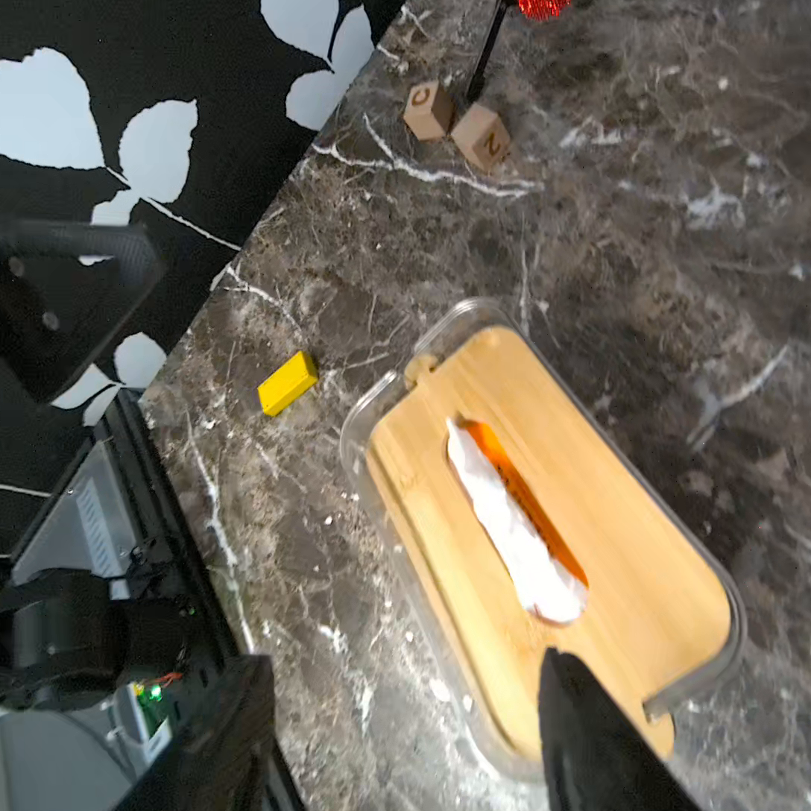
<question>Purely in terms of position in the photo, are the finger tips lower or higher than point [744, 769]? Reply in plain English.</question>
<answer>The finger tips are higher in the photo.</answer>
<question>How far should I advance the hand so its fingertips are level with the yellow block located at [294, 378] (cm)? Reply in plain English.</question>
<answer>Something like 34.6 cm.</answer>
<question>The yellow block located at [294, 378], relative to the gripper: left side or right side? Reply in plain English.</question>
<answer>Left, as far as I can tell.</answer>
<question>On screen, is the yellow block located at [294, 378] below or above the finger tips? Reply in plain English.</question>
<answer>In the frame, the yellow block located at [294, 378] is above the finger tips.</answer>
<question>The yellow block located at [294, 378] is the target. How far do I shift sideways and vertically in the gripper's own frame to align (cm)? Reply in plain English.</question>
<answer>Move 9.9 cm left and 10.9 cm down.</answer>
